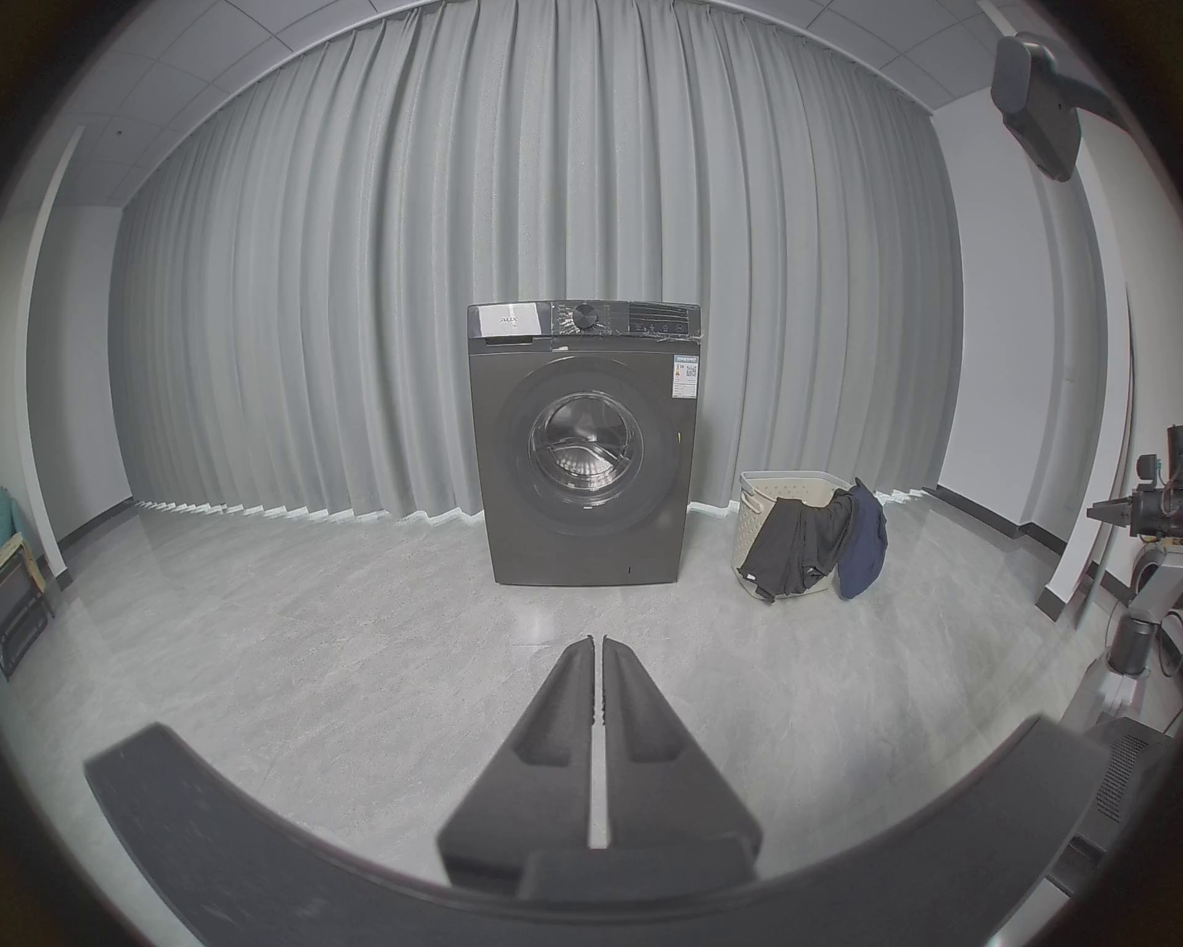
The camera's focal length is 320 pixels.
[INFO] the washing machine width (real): 23.3 inches
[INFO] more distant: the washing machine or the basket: the basket
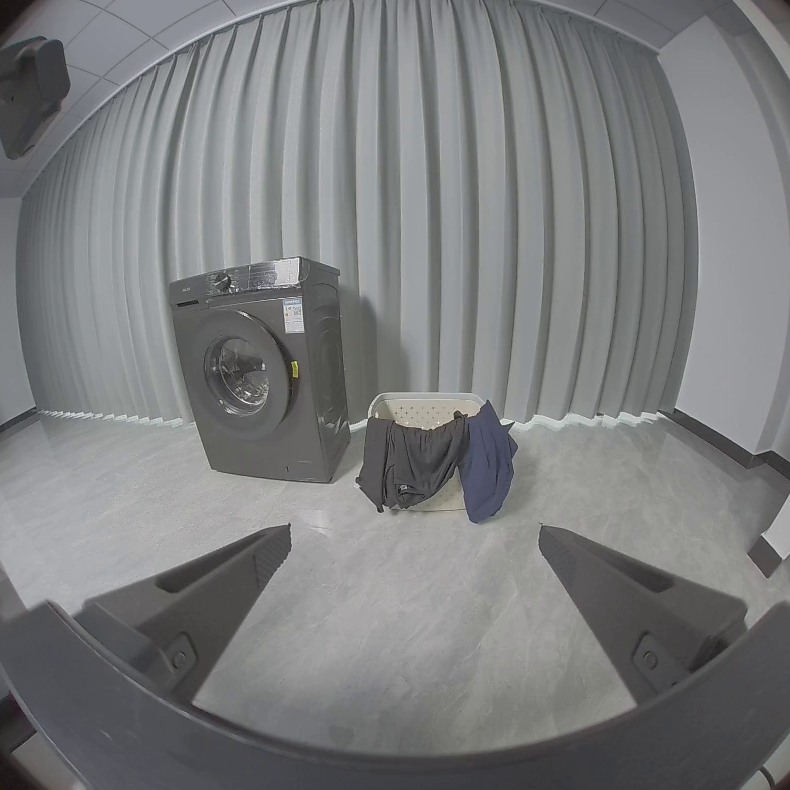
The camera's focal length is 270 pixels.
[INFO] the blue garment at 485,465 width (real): 6.1 inches
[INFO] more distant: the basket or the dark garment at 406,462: the basket
